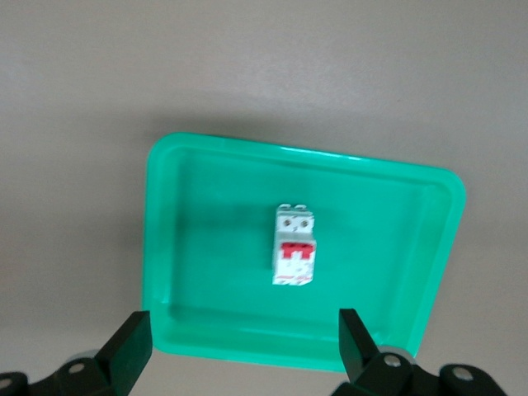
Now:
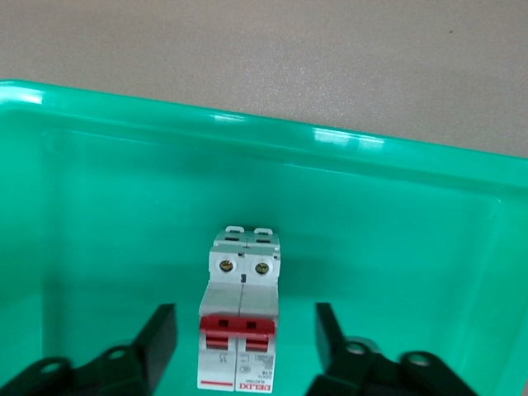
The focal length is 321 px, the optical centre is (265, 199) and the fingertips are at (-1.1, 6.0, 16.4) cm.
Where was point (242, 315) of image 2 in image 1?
[299, 243]
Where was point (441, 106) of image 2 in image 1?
[394, 138]
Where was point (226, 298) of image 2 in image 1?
[289, 236]
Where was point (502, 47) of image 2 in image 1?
[425, 108]
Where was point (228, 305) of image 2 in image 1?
[291, 239]
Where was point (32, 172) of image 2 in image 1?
[173, 176]
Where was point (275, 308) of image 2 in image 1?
[313, 240]
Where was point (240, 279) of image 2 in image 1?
[294, 229]
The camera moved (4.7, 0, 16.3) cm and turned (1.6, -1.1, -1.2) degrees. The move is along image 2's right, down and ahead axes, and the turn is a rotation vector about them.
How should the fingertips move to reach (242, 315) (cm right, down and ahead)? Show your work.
Same point in image 1: (299, 243)
Lens distortion: small
Corrected for the turn = (299, 243) rotated by (-1.6, 1.1, 1.2) degrees = (304, 253)
Shift in x = 304 − 242 = 62 px
Pixels from centre = 304 − 265 = 39 px
Depth = (focal length × move right − pixels from centre × move ahead) ÷ shift = (321 × 4.7 − 39 × 16.3) ÷ 62 = (1508.7 − 635.7) ÷ 62 = 873 ÷ 62 = 14.1 cm
Right of the camera = (x − centre x) × depth ÷ focal length = (242 − 265) × 14.1 ÷ 321 = -1.0 cm
Down from the camera = (y − centre y) × depth ÷ focal length = (315 − 199) × 14.1 ÷ 321 = 5.1 cm
From the fingertips = (right, down, depth) − fingertips = (-1.0, 5.1, 14.1) − (-1.1, 6.0, 16.4) = (0.1, -0.9, -2.3) cm
Between the fingers? maybe
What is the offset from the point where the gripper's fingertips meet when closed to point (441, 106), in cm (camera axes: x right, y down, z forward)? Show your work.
Same point in image 1: (394, 138)
Lens distortion: small
Corrected for the turn = (394, 138) rotated by (-1.6, 1.1, 1.2) degrees = (402, 150)
Shift in y = 150 − 106 = 44 px
Pixels from centre = 150 − 199 = -49 px
Depth = (focal length × move down − pixels from centre × move ahead) ÷ shift = (321 × 0 − (-49) × 16.3) ÷ 44 = (0 − (-798.7)) ÷ 44 = 798.7 ÷ 44 = 18.2 cm
Right of the camera = (x − centre x) × depth ÷ focal length = (441 − 265) × 18.2 ÷ 321 = 10.0 cm
Down from the camera = (y − centre y) × depth ÷ focal length = (106 − 199) × 18.2 ÷ 321 = -5.3 cm
From the fingertips = (right, down, depth) − fingertips = (10.0, -5.3, 18.2) − (-1.1, 6.0, 16.4) = (11.1, -11.3, 1.8) cm
Between the fingers? no
